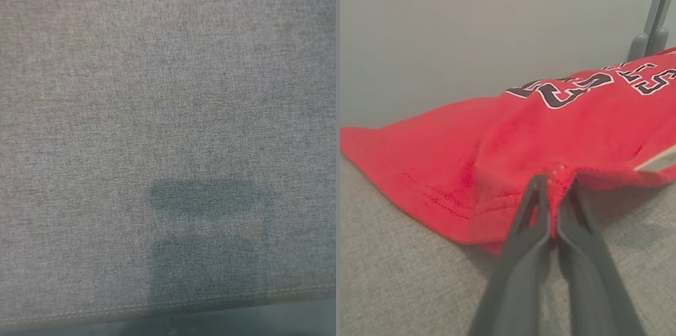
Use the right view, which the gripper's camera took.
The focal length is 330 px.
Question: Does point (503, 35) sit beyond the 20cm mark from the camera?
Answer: yep

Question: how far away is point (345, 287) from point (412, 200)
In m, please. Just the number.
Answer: 0.052

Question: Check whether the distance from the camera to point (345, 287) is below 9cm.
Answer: nope

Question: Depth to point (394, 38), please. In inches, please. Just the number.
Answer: 17.6

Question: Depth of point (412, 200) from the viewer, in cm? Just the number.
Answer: 19.8

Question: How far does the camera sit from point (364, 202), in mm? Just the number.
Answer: 202

